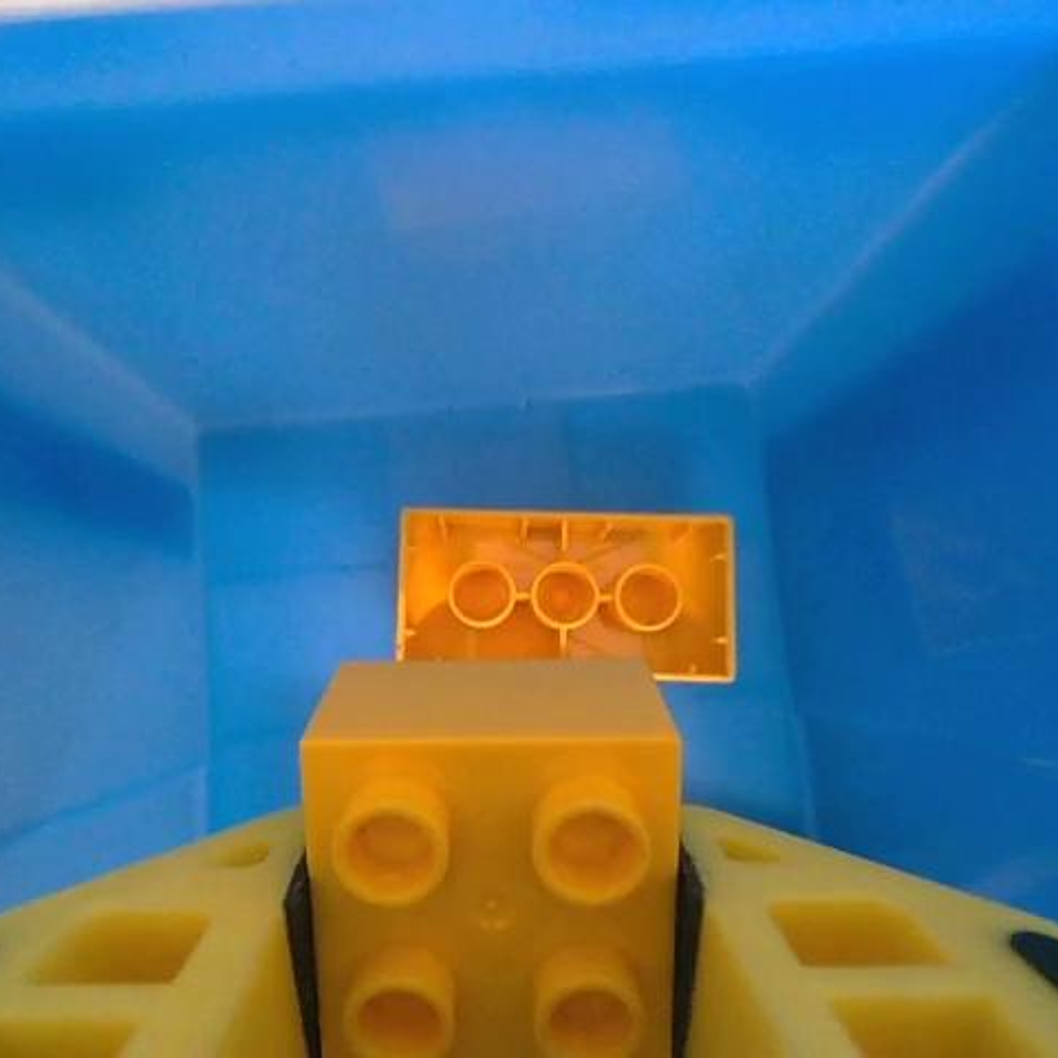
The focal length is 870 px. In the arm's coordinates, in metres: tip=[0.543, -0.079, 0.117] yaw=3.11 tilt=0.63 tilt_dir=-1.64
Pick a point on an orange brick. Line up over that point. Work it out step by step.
Orange brick: at (492, 860)
Going straight down, the gripper lands at: (496, 850)
Error right in the image ≈ 0.000 m
Error up in the image ≈ 0.002 m
Image right, in the arm's axes = (cos(yaw), sin(yaw)) = (cos(3.11), sin(3.11)) = (-1.000, 0.032)
Image up, in the arm's axes = (-sin(yaw), cos(yaw)) = (-0.032, -1.000)
Move = error right × image right + error up × image up = 0.000 × (-1.000, 0.032) + 0.002 × (-0.032, -1.000) = (0.000, -0.002) m
New position = tip + move = (0.543, -0.079) + (0.000, -0.002) = (0.543, -0.081) m
Length of the move = √(0.000² + (-0.002)²) = 0.002 m
Lined up before the move (within 0.02 m)? 0.002 < 0.02, so yes
